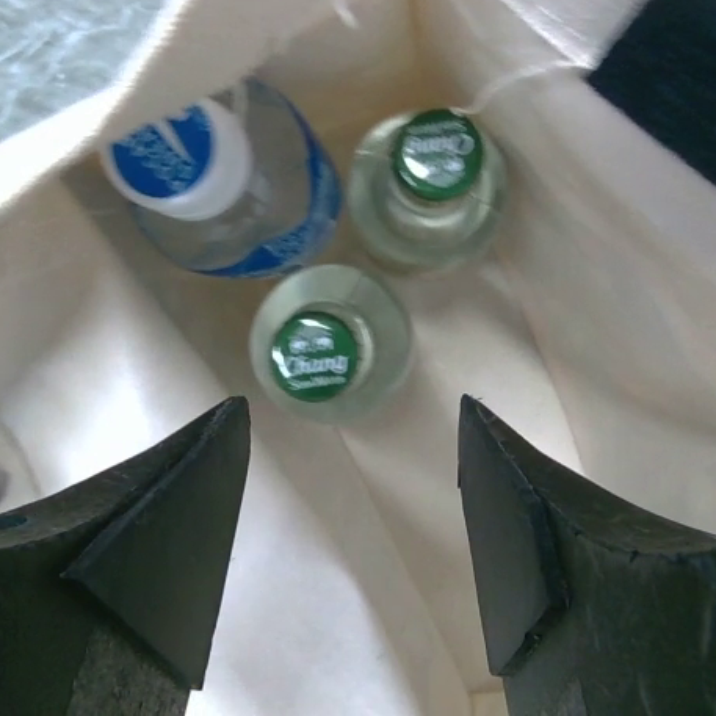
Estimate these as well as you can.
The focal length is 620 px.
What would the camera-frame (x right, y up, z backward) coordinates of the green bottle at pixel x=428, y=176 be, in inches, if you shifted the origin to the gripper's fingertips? (0.8, 2.6, -1.2)
